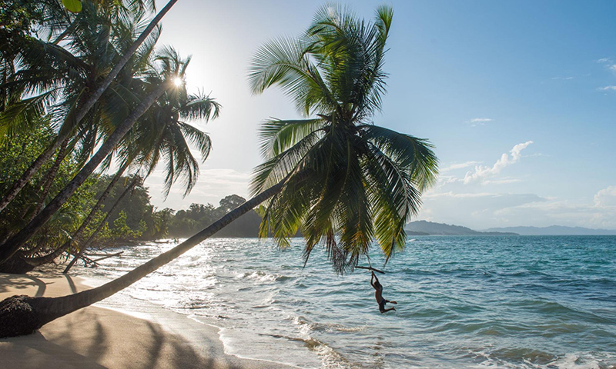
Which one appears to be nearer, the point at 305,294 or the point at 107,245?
the point at 305,294

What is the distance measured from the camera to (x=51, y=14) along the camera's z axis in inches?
348

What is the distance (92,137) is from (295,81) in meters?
7.62

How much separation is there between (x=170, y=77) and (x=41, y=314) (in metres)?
10.2

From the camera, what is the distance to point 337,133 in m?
8.14

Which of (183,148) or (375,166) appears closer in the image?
(375,166)

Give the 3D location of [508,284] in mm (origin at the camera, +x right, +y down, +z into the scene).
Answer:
(10380, 5200, 18453)

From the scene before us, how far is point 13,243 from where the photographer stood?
6801 millimetres

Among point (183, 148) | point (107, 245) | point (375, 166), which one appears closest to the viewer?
point (375, 166)

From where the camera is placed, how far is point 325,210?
7590 millimetres

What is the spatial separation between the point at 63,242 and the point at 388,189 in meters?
17.2

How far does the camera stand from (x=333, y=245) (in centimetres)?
912

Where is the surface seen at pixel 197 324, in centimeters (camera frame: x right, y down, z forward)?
(-293, 372, 945)

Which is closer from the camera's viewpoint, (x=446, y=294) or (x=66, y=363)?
(x=66, y=363)

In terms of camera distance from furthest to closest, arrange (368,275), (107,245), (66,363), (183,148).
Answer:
(107,245) > (368,275) > (183,148) > (66,363)

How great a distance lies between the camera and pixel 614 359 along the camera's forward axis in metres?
7.87

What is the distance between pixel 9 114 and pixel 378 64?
9.18 m

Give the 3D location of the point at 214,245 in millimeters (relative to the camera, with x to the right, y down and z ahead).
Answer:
(-18447, 12070, 70312)

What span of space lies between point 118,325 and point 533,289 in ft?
58.0

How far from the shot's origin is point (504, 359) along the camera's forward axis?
25.9ft

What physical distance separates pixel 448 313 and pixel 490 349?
139 inches

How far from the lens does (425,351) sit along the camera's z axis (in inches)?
328

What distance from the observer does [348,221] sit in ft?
25.7
